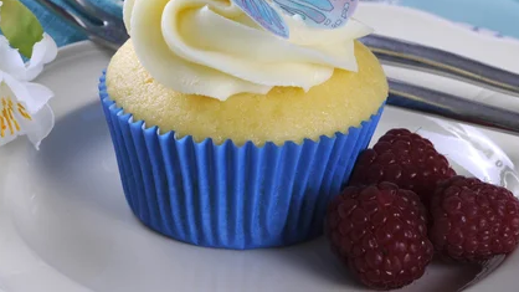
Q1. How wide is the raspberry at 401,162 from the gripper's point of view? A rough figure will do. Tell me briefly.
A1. About 18 millimetres across.

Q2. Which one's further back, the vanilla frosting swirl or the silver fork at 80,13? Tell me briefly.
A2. That would be the silver fork.

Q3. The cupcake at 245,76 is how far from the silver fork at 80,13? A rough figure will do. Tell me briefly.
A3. About 104 millimetres.

